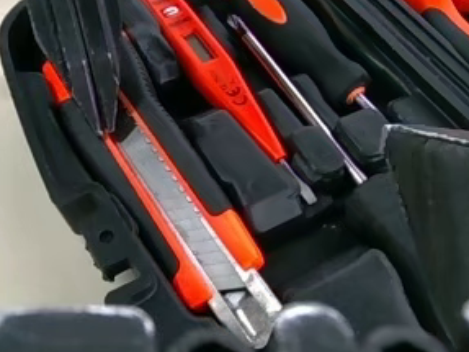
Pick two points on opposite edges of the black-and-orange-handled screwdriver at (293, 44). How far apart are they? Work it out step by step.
True size ≈ 2.4 cm
Edges: (277, 59), (320, 21)
Size in the image = √((320 − 277)² + (59 − 21)²) = 57 px
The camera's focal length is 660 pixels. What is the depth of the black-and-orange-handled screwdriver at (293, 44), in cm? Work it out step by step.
Depth = focal length × true size / size in the image = 660 × 2.4 / 57 = 27.8 cm
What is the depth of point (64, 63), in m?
0.233
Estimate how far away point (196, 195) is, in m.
0.220
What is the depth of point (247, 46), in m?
0.267
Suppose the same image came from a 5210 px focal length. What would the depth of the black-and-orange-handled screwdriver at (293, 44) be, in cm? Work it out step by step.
Depth = focal length × true size / size in the image = 5210 × 2.4 / 57 = 219.4 cm
